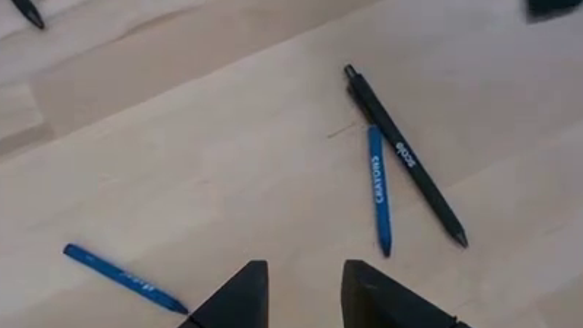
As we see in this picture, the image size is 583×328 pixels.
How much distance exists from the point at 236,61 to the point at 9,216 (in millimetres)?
181

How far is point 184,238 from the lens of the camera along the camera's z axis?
301 mm

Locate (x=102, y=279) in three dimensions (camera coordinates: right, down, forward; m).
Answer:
(-0.120, 0.073, 0.289)

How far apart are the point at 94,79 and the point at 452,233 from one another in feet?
0.863

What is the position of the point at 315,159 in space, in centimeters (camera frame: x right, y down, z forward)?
(1.6, -0.3, 32.3)

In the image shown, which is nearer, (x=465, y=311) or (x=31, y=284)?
(x=31, y=284)

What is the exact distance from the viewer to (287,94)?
1.086 ft

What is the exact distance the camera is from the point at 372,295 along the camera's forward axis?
8.4 cm

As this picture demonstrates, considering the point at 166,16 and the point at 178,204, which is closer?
the point at 178,204

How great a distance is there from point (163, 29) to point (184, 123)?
0.068m

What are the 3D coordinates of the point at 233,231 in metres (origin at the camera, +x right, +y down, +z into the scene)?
(-0.038, 0.044, 0.306)

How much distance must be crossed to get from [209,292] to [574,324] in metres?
0.248

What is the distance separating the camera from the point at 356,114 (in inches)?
13.15

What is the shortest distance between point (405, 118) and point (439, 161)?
37 mm

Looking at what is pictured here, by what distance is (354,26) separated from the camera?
348 millimetres

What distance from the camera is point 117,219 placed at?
0.978 feet

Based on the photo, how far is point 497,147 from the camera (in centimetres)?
34.2

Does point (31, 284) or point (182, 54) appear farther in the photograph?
point (182, 54)

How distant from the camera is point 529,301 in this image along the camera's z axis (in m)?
0.321

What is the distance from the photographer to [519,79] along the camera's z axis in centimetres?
35.6

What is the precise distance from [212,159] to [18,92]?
0.449ft
